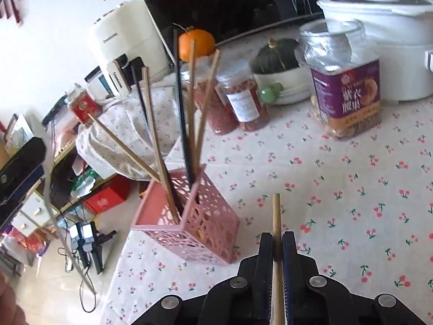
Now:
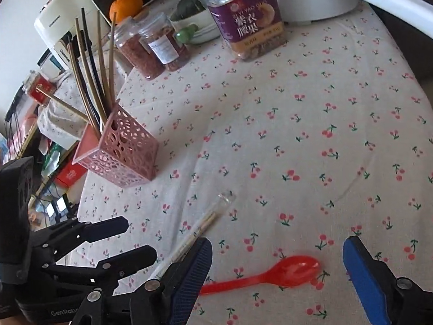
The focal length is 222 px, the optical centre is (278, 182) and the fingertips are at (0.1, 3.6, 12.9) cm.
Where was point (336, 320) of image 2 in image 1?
out of view
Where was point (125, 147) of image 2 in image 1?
[207, 226]
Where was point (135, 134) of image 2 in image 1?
[218, 210]
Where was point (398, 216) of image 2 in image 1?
out of view
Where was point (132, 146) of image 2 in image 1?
[214, 224]
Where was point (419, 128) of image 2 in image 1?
out of view
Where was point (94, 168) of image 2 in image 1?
[159, 240]
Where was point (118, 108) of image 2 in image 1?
[203, 176]
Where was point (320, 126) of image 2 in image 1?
[427, 229]
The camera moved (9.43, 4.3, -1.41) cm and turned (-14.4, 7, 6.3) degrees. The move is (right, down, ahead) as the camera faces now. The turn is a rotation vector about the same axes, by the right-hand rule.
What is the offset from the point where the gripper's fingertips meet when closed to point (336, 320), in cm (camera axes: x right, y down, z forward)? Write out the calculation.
In image 1: out of view, so can't triangulate
Depth ≈ 15.8 cm
Right of the camera ≈ 4.9 cm
Down from the camera ≈ 11.7 cm
Offset = (right, down, depth) - fingertips = (4.9, 11.7, 15.8) - (0.1, 3.6, 12.9) = (4.8, 8.1, 2.9) cm
Is that point where the fingertips would close? no
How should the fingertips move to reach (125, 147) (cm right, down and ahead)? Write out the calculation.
In image 1: (207, 226)
Lens distortion: too large to triangulate
Depth ≈ 22.5 cm
Right of the camera ≈ -19.0 cm
Down from the camera ≈ -4.3 cm
Offset = (right, down, depth) - fingertips = (-19.0, -4.3, 22.5) - (0.1, 3.6, 12.9) = (-19.1, -7.9, 9.6) cm
Is that point where the fingertips would close? no
